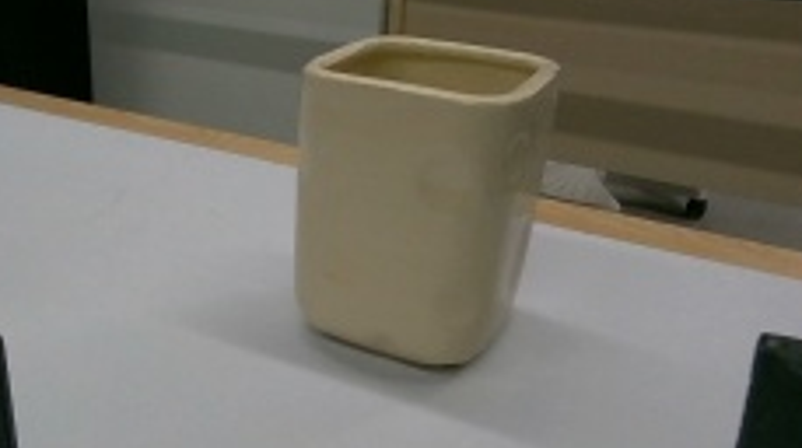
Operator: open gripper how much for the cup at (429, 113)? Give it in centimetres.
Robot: Approximately 8.7 centimetres
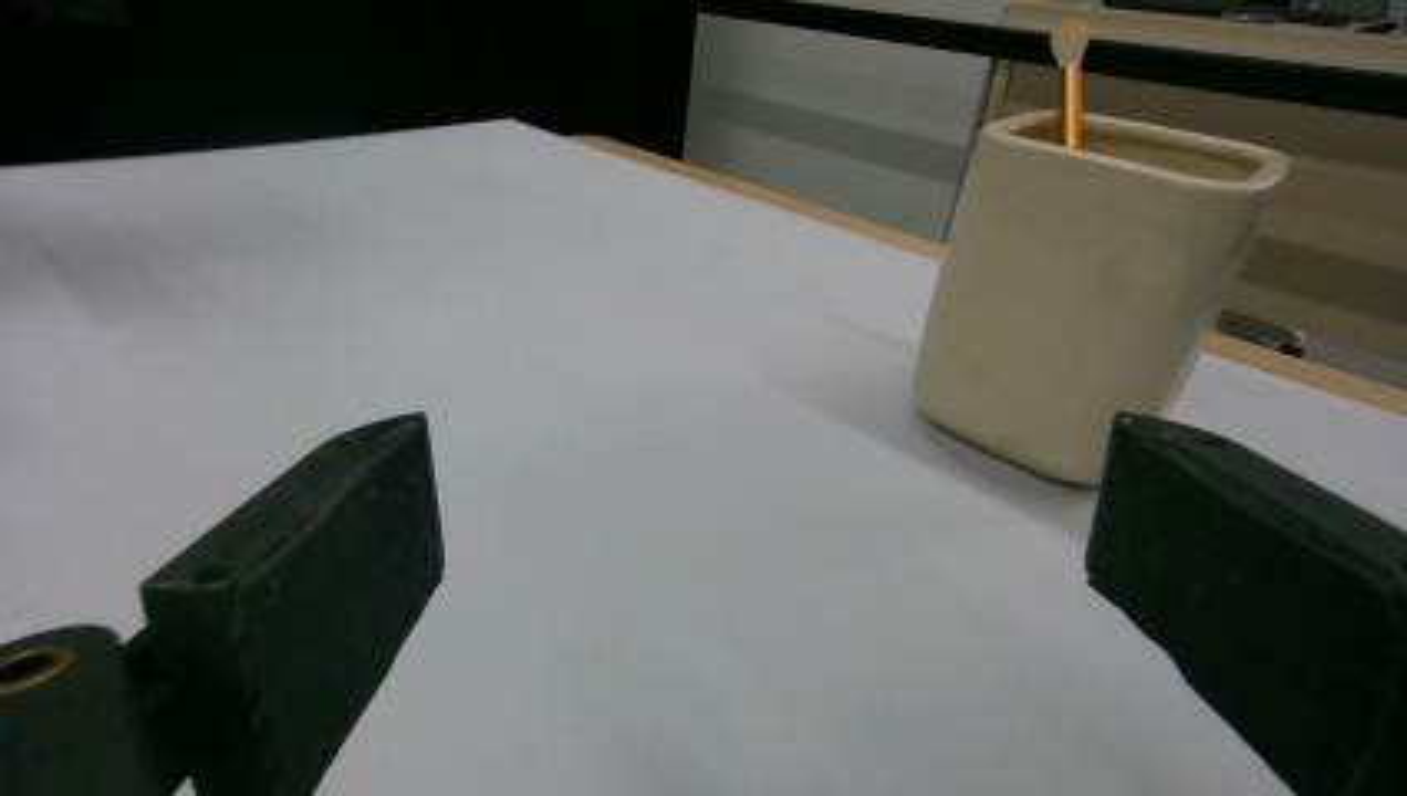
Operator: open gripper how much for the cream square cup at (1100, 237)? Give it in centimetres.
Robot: Approximately 8.2 centimetres
